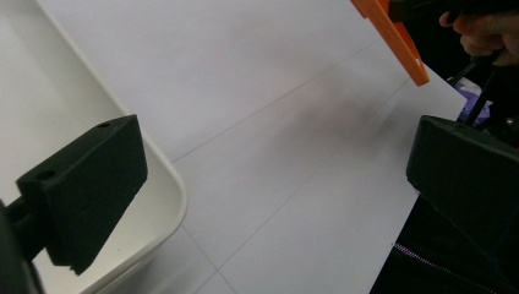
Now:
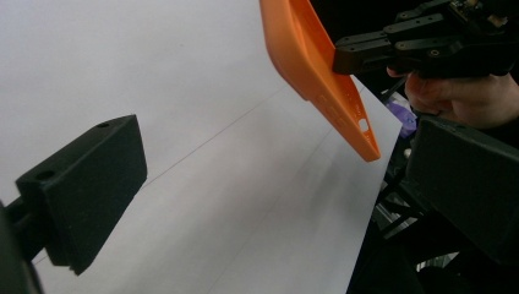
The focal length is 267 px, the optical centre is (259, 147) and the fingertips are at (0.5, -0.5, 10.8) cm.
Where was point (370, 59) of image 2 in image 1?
[418, 5]
